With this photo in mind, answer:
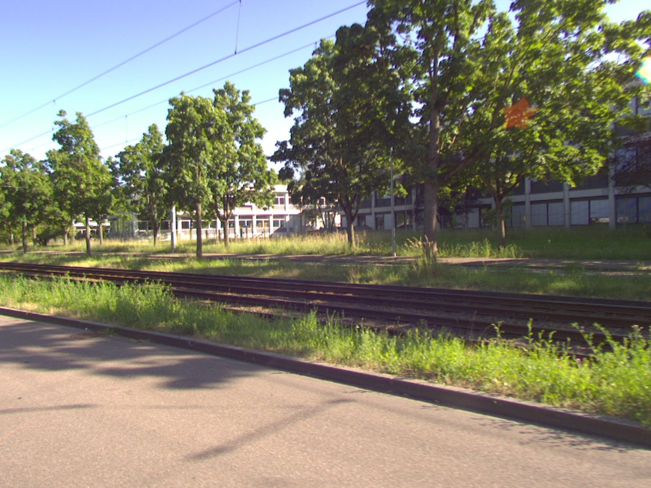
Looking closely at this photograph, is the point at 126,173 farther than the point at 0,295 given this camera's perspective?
Yes

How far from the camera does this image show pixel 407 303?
1100cm

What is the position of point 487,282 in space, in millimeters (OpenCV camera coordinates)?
(4344, 1002, 13257)

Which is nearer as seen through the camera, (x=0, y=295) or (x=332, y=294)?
(x=0, y=295)

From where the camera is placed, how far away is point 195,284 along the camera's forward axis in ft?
51.4

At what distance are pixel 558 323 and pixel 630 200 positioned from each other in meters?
37.9

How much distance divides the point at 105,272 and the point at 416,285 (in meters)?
17.7

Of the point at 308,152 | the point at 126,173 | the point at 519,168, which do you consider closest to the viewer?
the point at 519,168

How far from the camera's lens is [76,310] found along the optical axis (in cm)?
893

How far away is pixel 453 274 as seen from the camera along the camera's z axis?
14.6 m

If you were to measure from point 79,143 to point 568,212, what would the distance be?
40281mm

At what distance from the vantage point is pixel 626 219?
133 ft

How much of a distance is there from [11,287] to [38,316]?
419cm

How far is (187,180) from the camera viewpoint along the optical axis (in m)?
21.8

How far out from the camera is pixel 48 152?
6167 centimetres

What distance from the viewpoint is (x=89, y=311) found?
876cm

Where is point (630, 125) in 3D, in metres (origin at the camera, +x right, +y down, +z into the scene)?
(7.72, -2.94, 12.76)

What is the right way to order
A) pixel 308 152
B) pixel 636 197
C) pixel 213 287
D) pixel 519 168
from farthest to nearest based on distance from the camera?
pixel 636 197 > pixel 308 152 > pixel 519 168 > pixel 213 287

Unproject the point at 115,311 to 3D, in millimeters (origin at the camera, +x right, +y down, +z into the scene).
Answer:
(-4139, 1296, 9074)

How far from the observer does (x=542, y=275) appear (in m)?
14.2

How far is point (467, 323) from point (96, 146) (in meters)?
29.4

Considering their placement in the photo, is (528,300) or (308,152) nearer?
(528,300)

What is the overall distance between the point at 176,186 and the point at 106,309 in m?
14.4
